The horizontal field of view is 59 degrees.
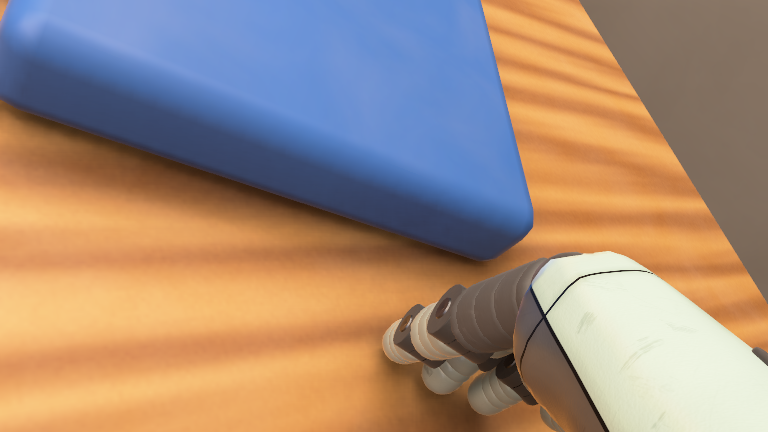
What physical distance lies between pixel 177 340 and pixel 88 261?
0.03 metres

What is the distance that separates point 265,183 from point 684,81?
1.02 meters

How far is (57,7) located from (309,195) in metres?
0.09

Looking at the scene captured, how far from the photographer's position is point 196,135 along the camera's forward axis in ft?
0.66

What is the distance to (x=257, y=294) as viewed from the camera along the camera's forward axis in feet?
0.69

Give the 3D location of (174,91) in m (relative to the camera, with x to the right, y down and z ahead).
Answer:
(-0.059, -0.035, 0.190)

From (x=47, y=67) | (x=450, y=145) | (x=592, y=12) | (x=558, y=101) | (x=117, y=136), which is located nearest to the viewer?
(x=47, y=67)

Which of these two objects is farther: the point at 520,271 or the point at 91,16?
the point at 91,16

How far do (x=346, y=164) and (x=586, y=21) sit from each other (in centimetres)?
36.2

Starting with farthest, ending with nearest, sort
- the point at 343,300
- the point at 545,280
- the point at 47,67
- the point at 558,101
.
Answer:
1. the point at 558,101
2. the point at 343,300
3. the point at 47,67
4. the point at 545,280

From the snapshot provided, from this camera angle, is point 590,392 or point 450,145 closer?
point 590,392

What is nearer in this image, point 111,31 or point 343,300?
point 111,31

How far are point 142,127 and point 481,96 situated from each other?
0.467 feet

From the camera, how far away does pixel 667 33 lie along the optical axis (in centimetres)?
109.9

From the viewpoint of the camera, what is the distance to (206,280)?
7.92 inches

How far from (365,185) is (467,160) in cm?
4.6

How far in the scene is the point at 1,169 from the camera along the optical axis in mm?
183

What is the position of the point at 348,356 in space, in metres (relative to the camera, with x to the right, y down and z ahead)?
(-0.011, 0.045, 0.216)

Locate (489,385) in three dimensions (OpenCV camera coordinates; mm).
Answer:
(34, 54, 219)

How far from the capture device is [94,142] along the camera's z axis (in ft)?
0.67

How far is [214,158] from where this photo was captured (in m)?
0.21

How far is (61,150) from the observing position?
7.72 inches

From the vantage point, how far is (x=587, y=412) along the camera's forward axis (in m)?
0.10
